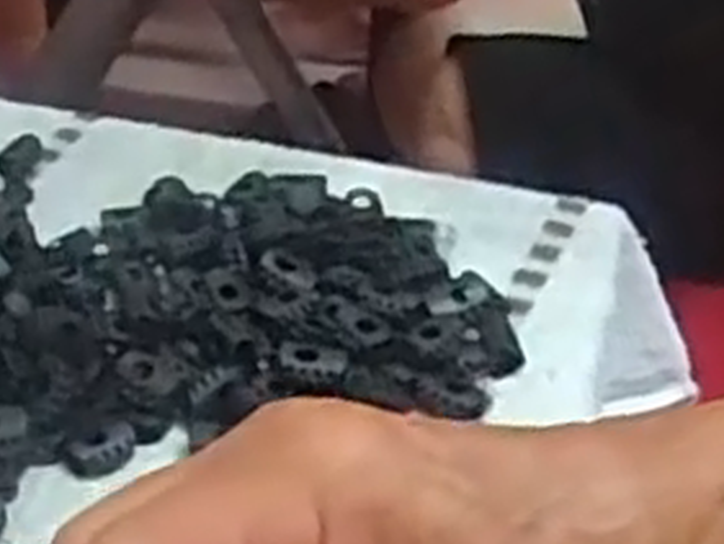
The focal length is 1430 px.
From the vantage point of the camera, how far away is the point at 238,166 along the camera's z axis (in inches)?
23.39

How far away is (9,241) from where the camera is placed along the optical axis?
19.41 inches

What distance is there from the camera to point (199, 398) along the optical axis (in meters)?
0.45

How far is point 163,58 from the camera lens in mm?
1574

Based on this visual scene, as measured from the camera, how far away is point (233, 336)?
0.47 m

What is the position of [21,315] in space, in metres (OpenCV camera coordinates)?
(-0.108, 0.014, 0.450)

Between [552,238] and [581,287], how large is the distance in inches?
1.09

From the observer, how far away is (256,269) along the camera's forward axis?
19.79 inches

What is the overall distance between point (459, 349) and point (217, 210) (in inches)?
4.34

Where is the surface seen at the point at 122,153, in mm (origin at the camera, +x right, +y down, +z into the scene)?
(-100, -50, 595)

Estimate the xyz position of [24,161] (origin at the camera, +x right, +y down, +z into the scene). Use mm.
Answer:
(-137, -45, 571)

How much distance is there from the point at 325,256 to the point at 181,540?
0.835ft

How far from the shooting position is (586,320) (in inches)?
20.56

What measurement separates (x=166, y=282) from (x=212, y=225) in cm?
3.3

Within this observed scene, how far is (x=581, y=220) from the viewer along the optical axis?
0.57m

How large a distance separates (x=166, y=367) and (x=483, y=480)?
207 millimetres

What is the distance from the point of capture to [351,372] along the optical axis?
466mm
